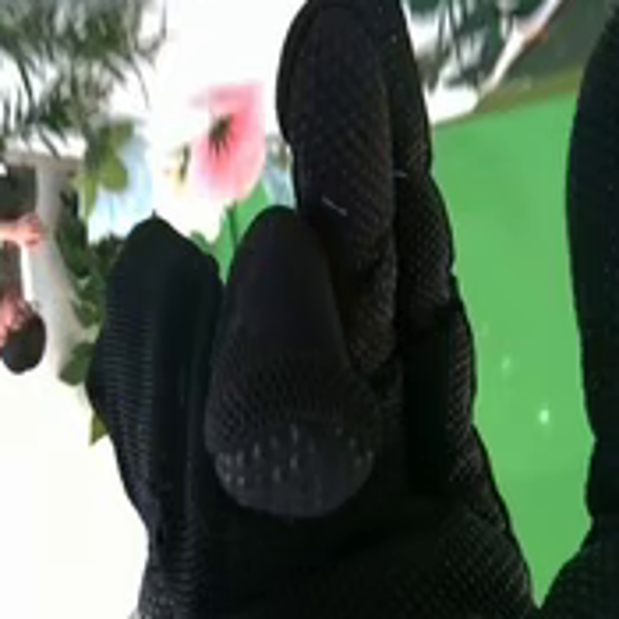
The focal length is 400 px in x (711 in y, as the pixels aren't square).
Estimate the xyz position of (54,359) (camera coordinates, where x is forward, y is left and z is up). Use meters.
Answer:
(2.726, 1.695, -0.183)

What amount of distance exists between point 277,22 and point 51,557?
325.9 cm

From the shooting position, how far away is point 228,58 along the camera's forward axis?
0.202 m

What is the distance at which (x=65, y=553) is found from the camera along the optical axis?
2.806 metres

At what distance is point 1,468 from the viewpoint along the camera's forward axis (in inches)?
105.31

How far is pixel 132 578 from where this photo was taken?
3.184 m

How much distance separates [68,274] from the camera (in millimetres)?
2767

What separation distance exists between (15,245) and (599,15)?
2582 millimetres

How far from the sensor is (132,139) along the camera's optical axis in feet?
0.780

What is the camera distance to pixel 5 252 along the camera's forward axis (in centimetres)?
208.9

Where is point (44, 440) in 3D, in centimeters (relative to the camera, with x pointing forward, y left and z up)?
(272.1, 175.3, -48.5)

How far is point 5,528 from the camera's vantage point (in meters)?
2.705

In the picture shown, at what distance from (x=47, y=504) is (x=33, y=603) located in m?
0.377

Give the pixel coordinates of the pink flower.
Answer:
(235, 146)
